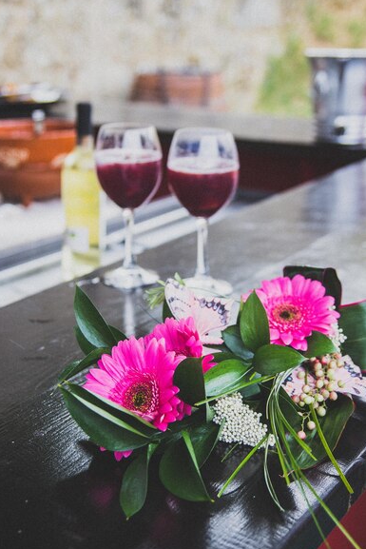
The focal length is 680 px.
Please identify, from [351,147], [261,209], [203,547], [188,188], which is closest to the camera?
[203,547]

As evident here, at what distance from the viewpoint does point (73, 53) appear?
533 centimetres

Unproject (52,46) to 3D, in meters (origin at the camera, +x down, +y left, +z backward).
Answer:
(-1.71, 0.97, -5.11)

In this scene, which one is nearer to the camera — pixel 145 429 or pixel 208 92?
pixel 145 429

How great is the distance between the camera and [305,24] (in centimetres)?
750

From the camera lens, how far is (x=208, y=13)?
21.9 ft

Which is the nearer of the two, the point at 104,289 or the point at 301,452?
the point at 301,452

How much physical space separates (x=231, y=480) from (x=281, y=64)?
7504mm

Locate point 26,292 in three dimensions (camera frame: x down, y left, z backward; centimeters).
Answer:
(3, 25, -107)

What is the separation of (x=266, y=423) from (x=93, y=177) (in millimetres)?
729

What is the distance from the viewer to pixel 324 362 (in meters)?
0.55

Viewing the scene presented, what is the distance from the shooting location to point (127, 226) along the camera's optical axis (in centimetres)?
95

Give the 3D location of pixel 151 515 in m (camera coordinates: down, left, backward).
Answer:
(0.16, 0.02, -0.45)

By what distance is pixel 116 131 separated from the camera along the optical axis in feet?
3.01

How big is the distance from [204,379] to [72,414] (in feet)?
0.31

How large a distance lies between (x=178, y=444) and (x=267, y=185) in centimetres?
193

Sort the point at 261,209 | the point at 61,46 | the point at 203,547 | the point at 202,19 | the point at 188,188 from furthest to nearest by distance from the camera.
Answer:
the point at 202,19
the point at 61,46
the point at 261,209
the point at 188,188
the point at 203,547

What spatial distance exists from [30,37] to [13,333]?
4632 mm

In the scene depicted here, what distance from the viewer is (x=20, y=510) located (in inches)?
17.8

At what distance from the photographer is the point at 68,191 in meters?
1.17

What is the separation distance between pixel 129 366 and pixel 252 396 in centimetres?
11

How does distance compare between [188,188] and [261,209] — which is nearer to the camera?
[188,188]

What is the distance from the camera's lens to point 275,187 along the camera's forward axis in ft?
7.58
